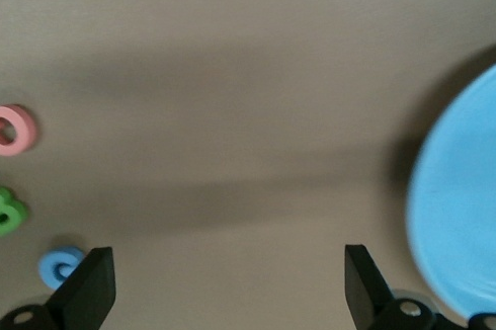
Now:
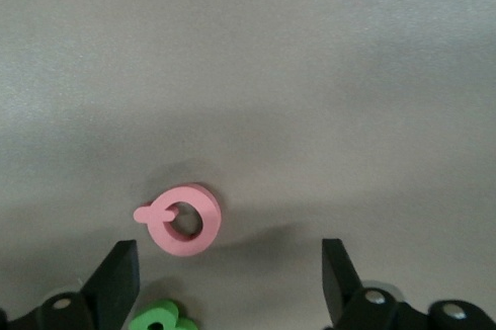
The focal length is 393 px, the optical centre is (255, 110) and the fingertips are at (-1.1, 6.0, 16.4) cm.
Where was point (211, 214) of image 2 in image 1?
[22, 127]
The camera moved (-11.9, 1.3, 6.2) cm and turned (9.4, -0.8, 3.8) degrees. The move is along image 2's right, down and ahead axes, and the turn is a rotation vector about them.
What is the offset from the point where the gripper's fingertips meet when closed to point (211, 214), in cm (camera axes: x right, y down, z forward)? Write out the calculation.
Same point in image 1: (22, 127)
Lens distortion: small
With the camera's turn undone = (22, 127) rotated by (-9.4, 0.8, -3.8) degrees = (28, 208)
Shift in x = 28 - 211 = -183 px
Pixels from centre = 28 - 255 = -227 px
Depth = (focal length * move right - pixels from centre * move ahead) / shift = (393 * (-11.9) - (-227) * 6.2) / (-183) = (-4676.7 - (-1407.4)) / (-183) = -3269.3 / (-183) = 17.9 cm
Right of the camera = (x - centre x) * depth / focal length = (211 - 255) * 17.9 / 393 = -2.0 cm
Down from the camera = (y - centre y) * depth / focal length = (214 - 110) * 17.9 / 393 = 4.7 cm
Offset = (right, down, depth) - fingertips = (-2.0, 4.7, 17.9) - (-1.1, 6.0, 16.4) = (-0.9, -1.3, 1.5) cm
Would the fingertips close on that exact spot? no
